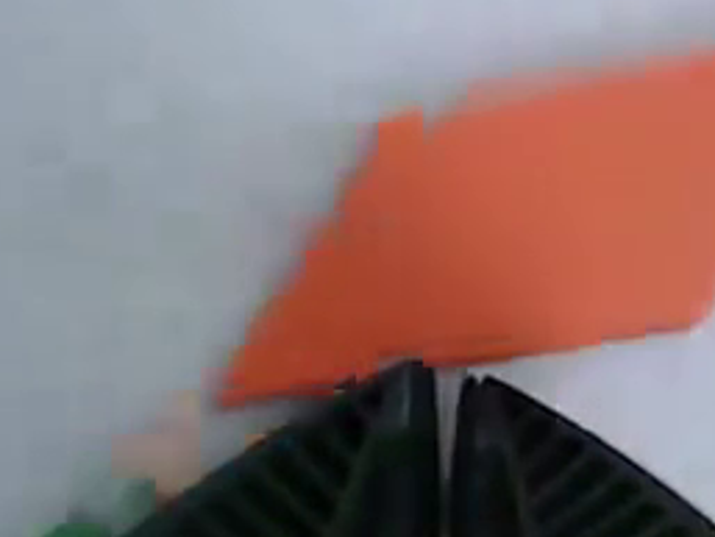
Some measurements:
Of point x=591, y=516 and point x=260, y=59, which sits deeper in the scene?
Point x=260, y=59

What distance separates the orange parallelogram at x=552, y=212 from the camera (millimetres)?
Approx. 128 mm

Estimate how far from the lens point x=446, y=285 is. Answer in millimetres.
Approx. 131 mm

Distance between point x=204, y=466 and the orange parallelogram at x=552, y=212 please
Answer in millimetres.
Approx. 46 mm

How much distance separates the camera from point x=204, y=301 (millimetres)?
Approx. 134 mm

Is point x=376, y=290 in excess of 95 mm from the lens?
Yes

